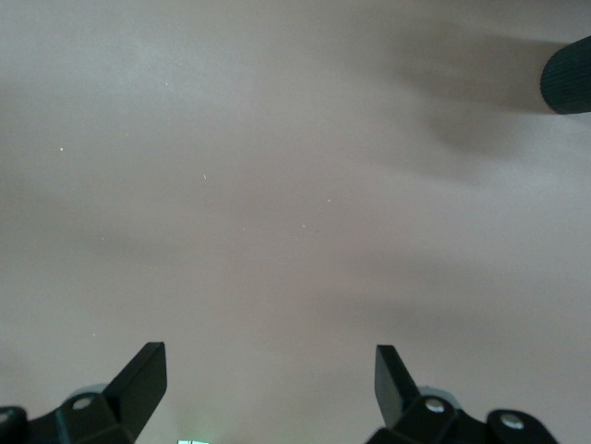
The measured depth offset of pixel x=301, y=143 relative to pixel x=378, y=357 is 39.4 centimeters.
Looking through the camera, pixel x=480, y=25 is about 49.8 centimeters away.
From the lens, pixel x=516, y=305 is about 58.2 centimeters away.
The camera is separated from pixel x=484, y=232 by 55.8 centimeters.
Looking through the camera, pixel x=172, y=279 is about 58.0 centimeters away.
